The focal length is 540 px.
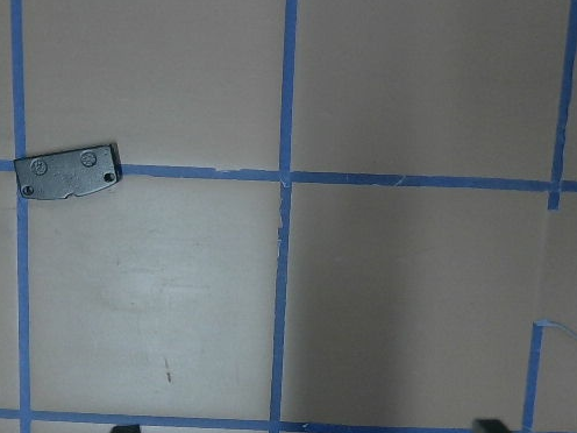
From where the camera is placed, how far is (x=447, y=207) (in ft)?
1.633

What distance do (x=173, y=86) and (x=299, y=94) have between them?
11.1cm

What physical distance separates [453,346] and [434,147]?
186 millimetres

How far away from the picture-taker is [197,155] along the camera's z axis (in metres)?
0.485

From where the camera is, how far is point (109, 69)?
0.476 metres

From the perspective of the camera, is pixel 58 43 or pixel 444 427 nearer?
pixel 58 43

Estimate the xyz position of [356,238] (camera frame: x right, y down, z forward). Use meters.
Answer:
(0.062, 0.020, 0.498)

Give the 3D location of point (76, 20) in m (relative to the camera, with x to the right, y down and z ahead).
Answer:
(-0.186, -0.171, 0.470)

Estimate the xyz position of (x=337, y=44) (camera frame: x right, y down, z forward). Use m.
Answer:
(0.043, -0.150, 0.480)

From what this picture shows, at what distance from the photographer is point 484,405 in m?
0.517

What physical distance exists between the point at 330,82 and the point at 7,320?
372 millimetres

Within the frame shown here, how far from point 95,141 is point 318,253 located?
0.225 m

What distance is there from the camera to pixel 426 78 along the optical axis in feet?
1.595

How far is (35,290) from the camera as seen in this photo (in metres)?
0.492

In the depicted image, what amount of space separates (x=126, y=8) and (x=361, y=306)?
339 mm

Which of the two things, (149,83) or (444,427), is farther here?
(444,427)

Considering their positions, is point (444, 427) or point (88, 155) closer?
point (88, 155)

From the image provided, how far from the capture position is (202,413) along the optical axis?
509mm

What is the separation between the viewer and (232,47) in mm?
477

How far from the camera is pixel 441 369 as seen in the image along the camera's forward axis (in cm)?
51.3

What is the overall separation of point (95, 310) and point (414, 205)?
0.311 meters
